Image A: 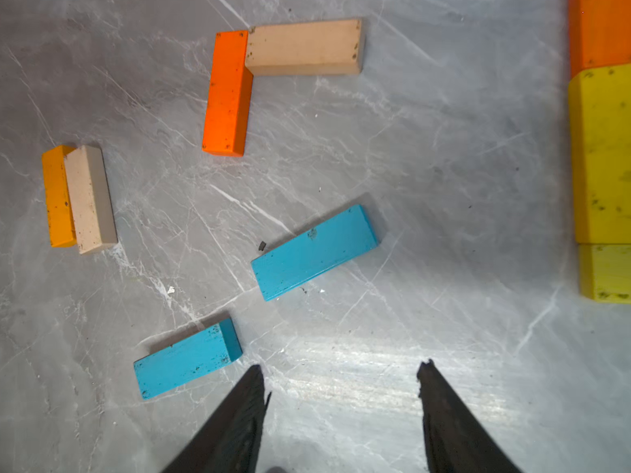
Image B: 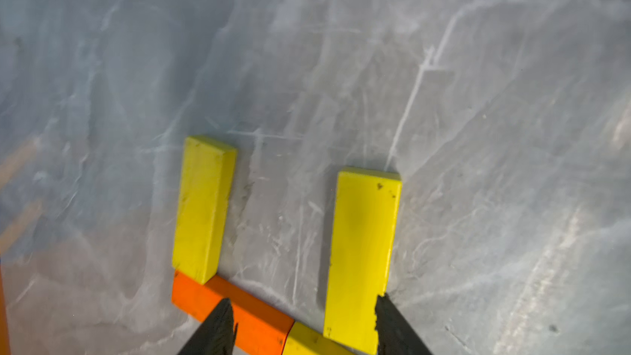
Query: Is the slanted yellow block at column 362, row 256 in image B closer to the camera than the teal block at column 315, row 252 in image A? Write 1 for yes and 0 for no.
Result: 1
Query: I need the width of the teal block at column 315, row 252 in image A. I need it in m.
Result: 0.029 meters
